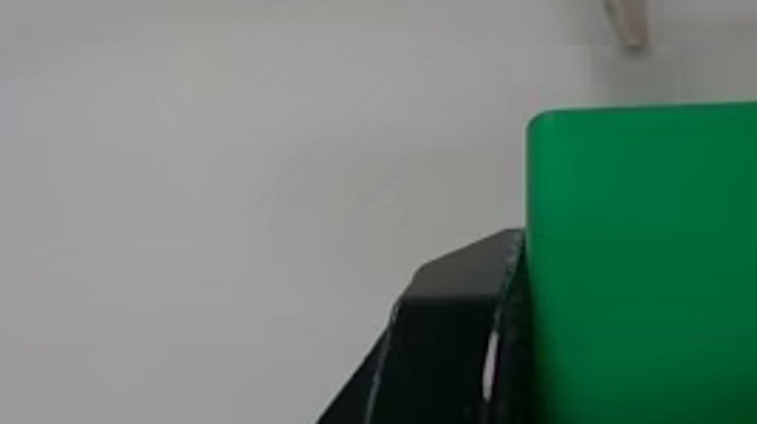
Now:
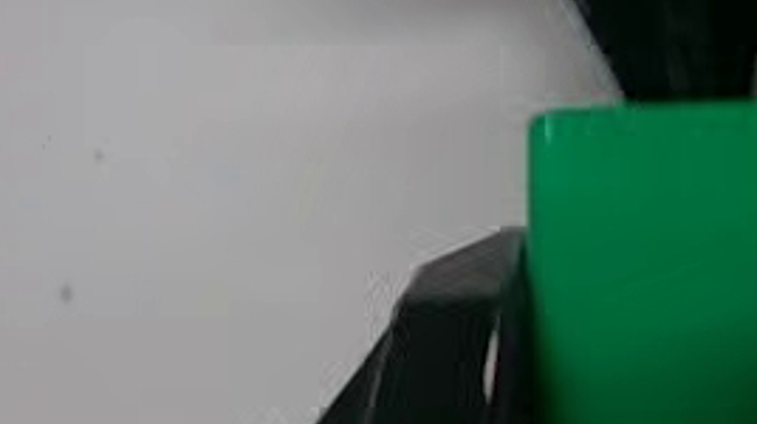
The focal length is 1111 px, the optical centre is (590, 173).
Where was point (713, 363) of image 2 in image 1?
moved
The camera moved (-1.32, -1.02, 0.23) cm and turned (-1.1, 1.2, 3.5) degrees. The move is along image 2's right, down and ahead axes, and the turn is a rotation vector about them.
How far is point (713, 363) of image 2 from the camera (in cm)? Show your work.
Match in image 1: it moved, so can't triangulate
Depth by eye: about 8.0 cm
